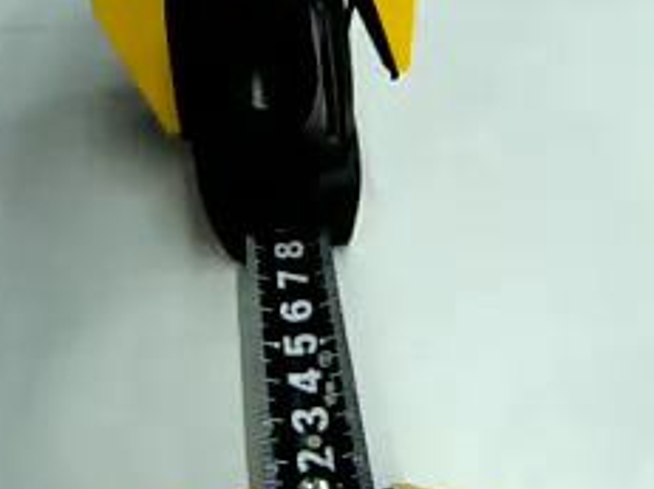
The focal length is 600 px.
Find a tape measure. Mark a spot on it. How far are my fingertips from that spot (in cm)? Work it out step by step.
Where the fingertips would meet: pixel (343, 470), depth ≈ 12.5 cm
Tape measure: pixel (315, 481), depth ≈ 11.5 cm
Ahead = object depth − fingertip depth = 11.5 − 12.5 = -1.0 cm
Right of the fingertips ≈ -0.6 cm
Down from the fingertips ≈ -0.2 cm
Straight-line distance = √(ahead² + right² + down²) = √((-1.0)² + (-0.6)² + (-0.2)²) = 1.2 cm
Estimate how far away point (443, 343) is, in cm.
15.1
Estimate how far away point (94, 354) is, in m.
0.154
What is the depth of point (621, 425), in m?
0.130
